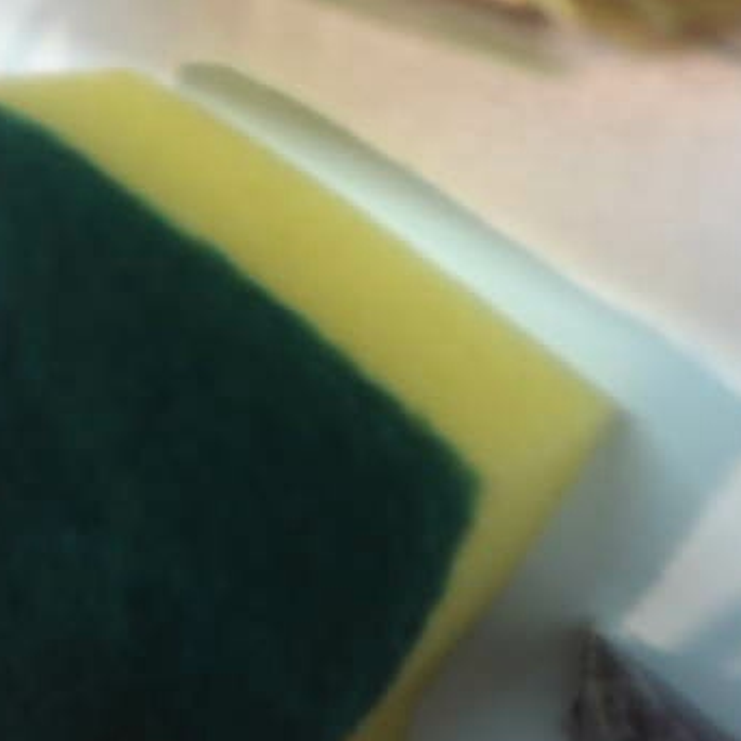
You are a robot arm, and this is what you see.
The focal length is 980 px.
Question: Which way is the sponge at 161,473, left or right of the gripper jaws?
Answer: left

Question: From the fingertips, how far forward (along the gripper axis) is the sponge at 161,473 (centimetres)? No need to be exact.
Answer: 1

